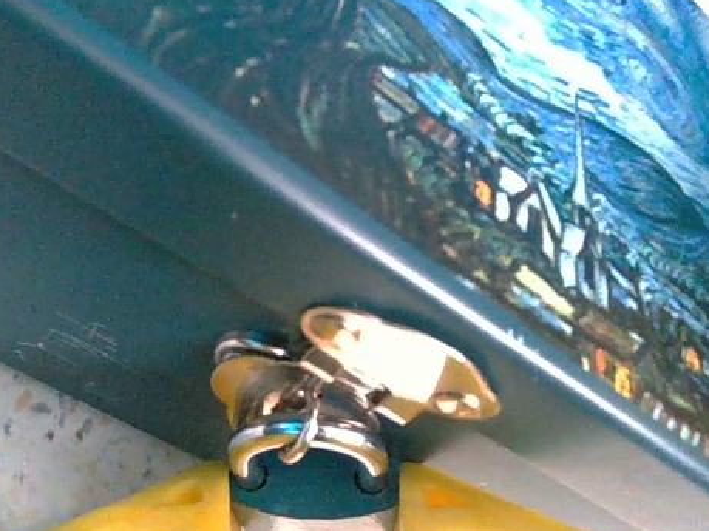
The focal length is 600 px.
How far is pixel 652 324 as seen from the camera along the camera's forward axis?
0.077 metres

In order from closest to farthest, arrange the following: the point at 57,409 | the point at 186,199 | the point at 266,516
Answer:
the point at 186,199
the point at 266,516
the point at 57,409

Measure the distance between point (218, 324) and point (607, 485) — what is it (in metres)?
0.050

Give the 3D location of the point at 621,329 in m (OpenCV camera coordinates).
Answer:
(0.031, 0.007, 0.071)

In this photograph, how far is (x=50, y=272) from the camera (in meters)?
0.071

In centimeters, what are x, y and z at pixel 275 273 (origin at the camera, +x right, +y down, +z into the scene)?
(-0.7, 0.1, 5.3)

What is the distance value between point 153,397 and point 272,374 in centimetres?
3.1

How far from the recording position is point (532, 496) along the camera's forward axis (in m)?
0.092

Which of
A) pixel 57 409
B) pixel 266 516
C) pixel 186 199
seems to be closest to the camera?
pixel 186 199

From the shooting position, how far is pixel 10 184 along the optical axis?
0.060 meters

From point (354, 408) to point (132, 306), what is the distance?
0.030 metres

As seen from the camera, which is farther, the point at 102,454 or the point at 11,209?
the point at 102,454

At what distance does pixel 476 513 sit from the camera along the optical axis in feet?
0.246

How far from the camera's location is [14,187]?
6.0 cm

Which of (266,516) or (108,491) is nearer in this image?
(266,516)

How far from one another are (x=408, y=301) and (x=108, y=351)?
5.1 cm

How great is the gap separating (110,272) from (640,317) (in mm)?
64

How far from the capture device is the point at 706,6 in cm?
47.4

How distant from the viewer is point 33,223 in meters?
0.064

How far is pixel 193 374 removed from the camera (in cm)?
8.4

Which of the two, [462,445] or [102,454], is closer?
[462,445]

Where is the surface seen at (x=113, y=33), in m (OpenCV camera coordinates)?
(-0.017, -0.016, 0.041)
